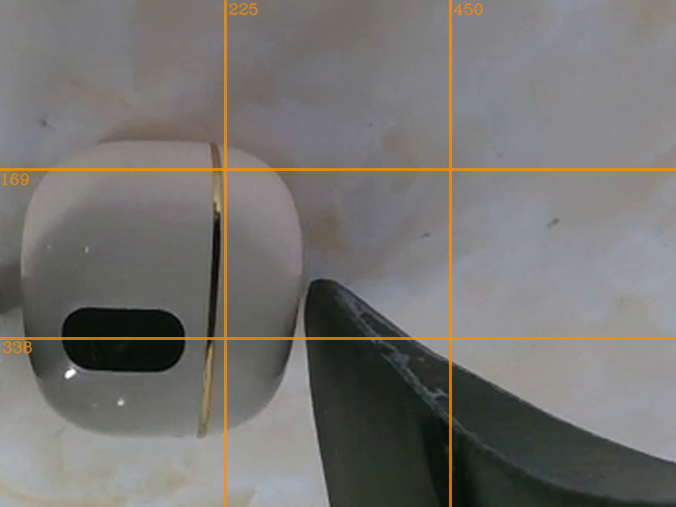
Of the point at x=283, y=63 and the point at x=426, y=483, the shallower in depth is the point at x=426, y=483.
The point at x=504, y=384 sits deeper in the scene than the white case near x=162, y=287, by 2.1 inches.
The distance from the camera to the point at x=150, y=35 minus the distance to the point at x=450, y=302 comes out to -1.6 inches.
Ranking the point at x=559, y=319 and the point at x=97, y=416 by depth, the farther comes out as the point at x=559, y=319.
